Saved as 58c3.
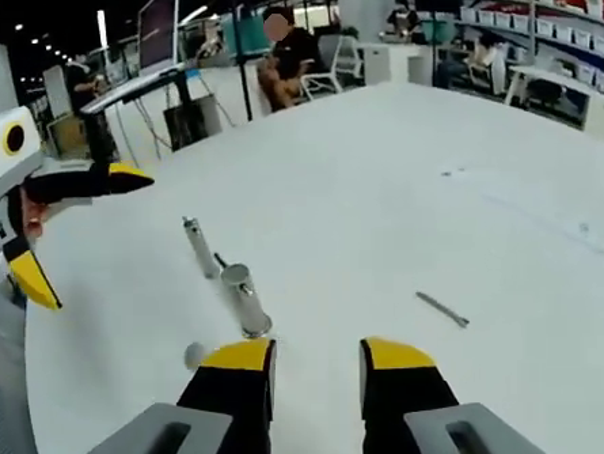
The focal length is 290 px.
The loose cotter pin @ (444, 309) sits 21 centimeters from the camera.
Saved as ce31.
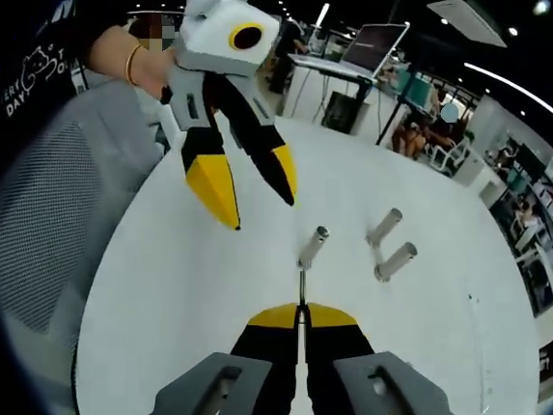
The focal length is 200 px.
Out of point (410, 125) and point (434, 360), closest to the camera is point (434, 360).
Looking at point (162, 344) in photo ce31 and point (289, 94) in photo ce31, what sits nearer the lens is point (162, 344) in photo ce31.
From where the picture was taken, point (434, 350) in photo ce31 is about 16 centimeters away.
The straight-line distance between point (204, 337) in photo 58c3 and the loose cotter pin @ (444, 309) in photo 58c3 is 20 centimeters.
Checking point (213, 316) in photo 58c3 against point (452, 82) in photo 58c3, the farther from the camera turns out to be point (452, 82) in photo 58c3.
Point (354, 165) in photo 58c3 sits 42 centimeters from the camera.
